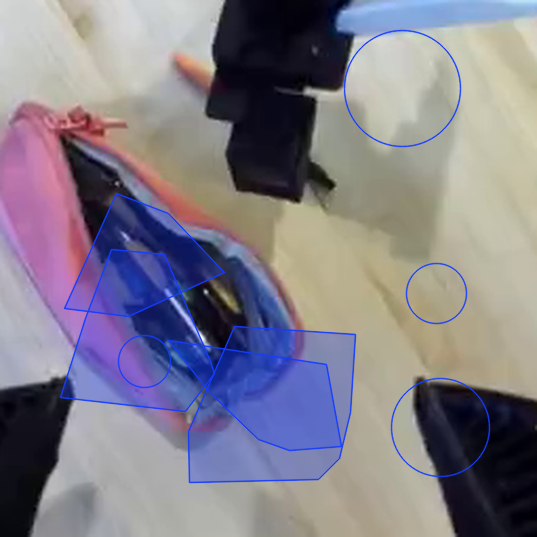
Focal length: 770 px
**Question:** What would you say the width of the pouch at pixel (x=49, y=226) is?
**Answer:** 4.1 inches or so.

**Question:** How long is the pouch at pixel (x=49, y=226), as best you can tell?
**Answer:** Around 8.6 inches long.

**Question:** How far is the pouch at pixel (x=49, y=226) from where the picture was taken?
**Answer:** The pouch at pixel (x=49, y=226) sits about 16.8 inches away.

